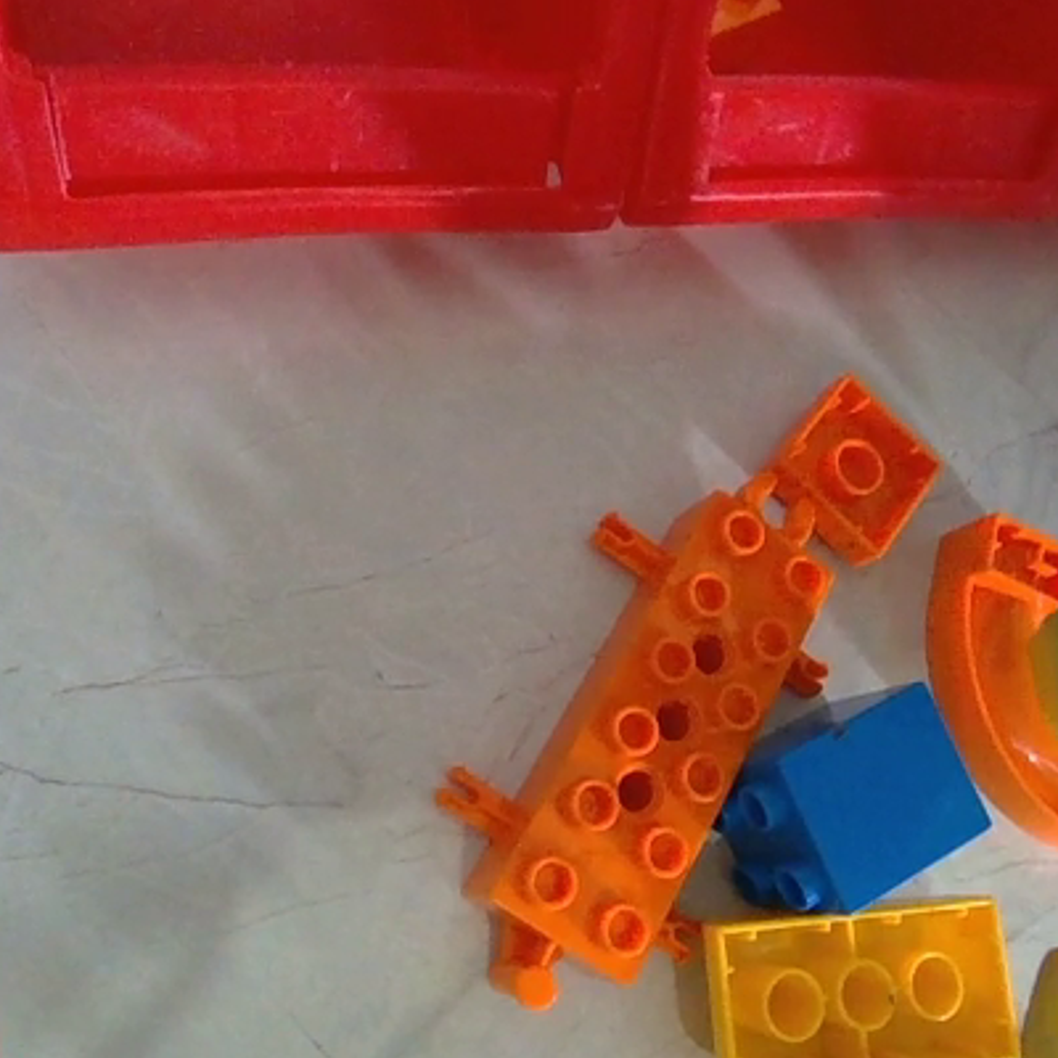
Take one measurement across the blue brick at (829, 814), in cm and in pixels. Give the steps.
Real size ≈ 4.8 cm
Edges: (735, 862), (955, 752)
Size in the image = √((955 − 735)² + (862 − 752)²) = 246 px
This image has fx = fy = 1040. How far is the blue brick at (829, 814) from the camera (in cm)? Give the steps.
Depth = focal length × real size ÷ size in the image = 1040 × 4.8 ÷ 246 = 20.3 cm
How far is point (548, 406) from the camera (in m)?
0.23
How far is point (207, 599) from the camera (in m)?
0.20
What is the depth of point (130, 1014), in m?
0.18
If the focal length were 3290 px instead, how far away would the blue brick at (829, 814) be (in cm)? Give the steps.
Depth = focal length × real size ÷ size in the image = 3290 × 4.8 ÷ 246 = 64.2 cm
